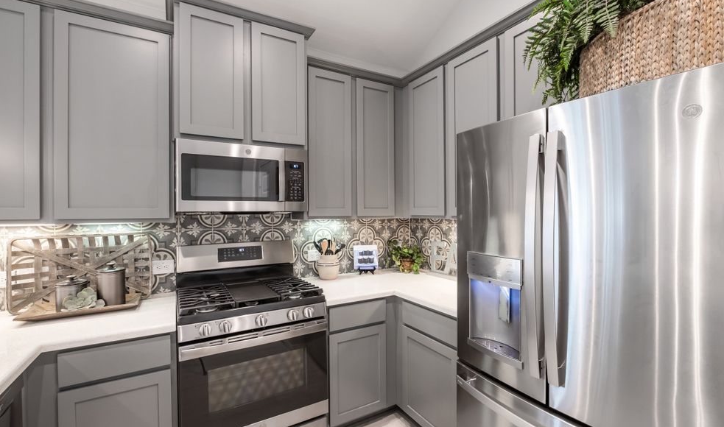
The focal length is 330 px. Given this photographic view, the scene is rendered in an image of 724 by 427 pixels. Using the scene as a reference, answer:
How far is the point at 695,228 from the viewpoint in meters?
0.83

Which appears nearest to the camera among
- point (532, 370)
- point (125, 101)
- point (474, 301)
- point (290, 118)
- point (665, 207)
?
point (665, 207)

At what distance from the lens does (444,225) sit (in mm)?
2703

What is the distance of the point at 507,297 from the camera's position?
4.20 feet

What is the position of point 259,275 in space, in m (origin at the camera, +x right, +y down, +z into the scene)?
(-0.71, 0.43, 2.33)

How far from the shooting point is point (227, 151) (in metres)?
1.93

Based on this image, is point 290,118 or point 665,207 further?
point 290,118

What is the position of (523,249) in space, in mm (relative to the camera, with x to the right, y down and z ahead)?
(584, 132, 1211)

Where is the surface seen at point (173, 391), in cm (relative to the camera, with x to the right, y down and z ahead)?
(-89, 84, 158)

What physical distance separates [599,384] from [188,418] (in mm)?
1703

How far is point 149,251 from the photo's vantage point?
2.04 metres

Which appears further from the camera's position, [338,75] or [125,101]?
[338,75]

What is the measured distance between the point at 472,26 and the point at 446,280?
72.0 inches

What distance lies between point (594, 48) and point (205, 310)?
1936mm

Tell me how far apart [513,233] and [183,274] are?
1.93 m

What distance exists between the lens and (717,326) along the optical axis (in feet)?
2.63

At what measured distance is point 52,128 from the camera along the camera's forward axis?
1.65m

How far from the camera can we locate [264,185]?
2.04m

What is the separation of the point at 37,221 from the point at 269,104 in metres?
1.32

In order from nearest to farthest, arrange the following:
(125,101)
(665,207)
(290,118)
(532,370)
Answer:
(665,207)
(532,370)
(125,101)
(290,118)

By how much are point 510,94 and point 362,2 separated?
1.27 meters

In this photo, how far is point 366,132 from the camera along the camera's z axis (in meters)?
2.61

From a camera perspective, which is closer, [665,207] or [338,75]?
[665,207]
